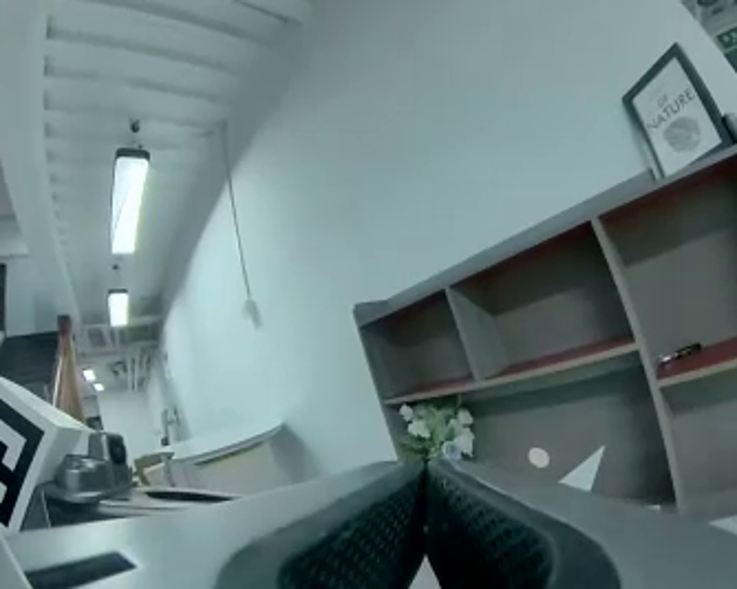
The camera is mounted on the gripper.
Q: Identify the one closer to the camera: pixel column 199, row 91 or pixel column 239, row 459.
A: pixel column 239, row 459
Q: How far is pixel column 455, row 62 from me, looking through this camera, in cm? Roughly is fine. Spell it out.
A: seventy-three centimetres
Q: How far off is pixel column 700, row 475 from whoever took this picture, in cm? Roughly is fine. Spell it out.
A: thirty-seven centimetres
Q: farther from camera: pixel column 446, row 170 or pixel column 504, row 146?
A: pixel column 446, row 170
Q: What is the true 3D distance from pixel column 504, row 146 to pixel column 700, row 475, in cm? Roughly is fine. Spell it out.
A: seventy-nine centimetres
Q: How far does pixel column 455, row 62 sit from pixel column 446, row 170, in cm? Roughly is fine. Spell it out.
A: twenty-nine centimetres
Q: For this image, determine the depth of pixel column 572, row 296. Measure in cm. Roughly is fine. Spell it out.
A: fifty-seven centimetres
